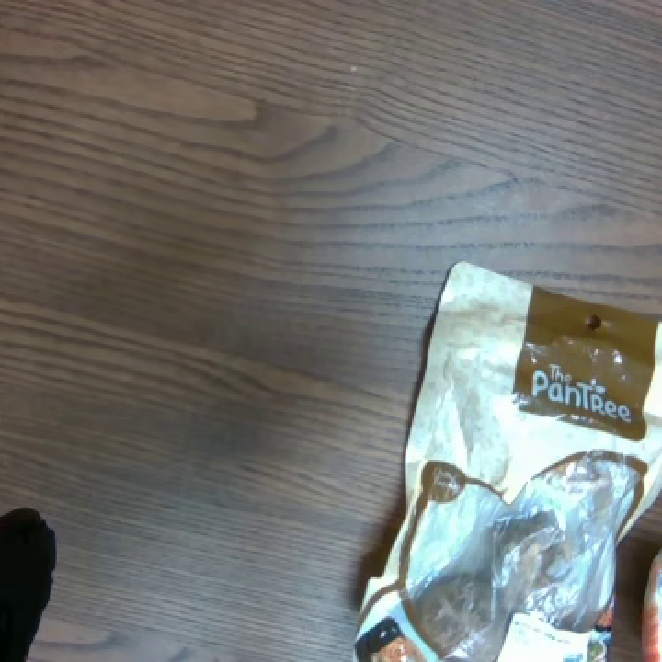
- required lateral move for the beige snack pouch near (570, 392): Right.
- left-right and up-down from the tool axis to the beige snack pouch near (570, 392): 0.104 m to the right, 0.081 m down.
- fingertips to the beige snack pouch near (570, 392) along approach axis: 0.177 m.
